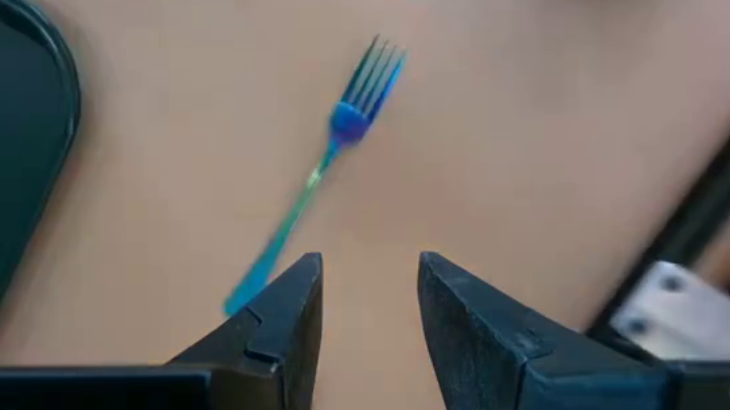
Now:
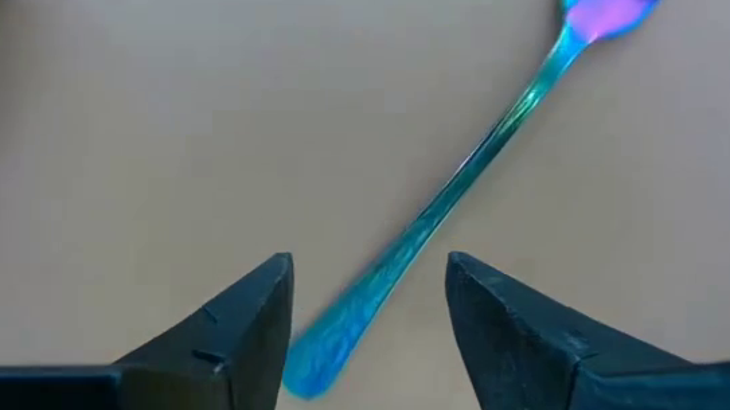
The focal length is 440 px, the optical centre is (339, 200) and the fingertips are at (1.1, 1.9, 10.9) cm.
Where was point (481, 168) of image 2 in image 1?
[300, 208]
